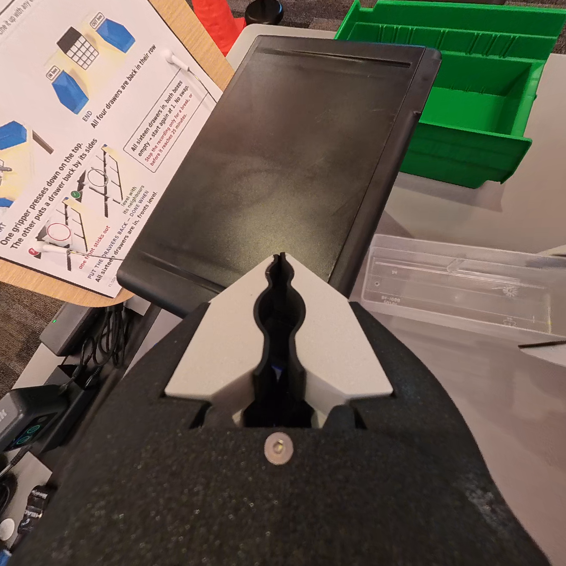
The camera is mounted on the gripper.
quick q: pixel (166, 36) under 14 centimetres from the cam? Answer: No.
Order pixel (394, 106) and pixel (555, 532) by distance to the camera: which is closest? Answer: Pixel (394, 106) is closer to the camera.
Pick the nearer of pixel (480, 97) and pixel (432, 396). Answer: Going with pixel (432, 396).
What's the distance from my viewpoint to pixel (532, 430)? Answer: Approximately 27.7 centimetres.
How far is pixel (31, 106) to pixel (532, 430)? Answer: 60.1 centimetres or so.
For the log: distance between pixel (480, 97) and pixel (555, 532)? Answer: Around 59.8 centimetres.
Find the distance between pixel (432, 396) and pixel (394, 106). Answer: It comes to 19.4 centimetres.
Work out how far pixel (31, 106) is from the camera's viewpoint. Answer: About 20.0 centimetres from the camera.
